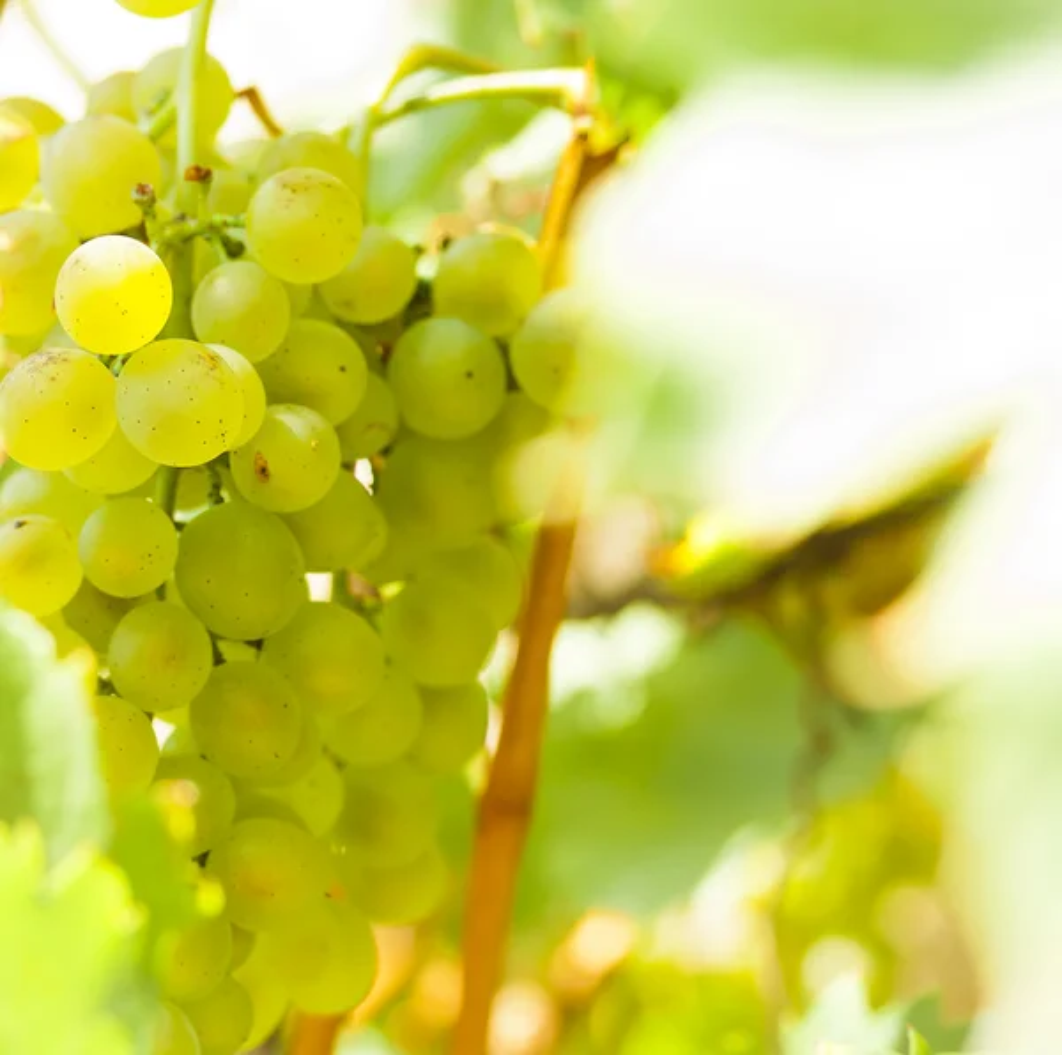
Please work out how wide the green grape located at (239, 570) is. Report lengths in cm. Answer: The span of the green grape located at (239, 570) from edge to edge is 1.5 cm.
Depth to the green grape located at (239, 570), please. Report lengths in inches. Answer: The camera is separated from the green grape located at (239, 570) by 9.3 in.
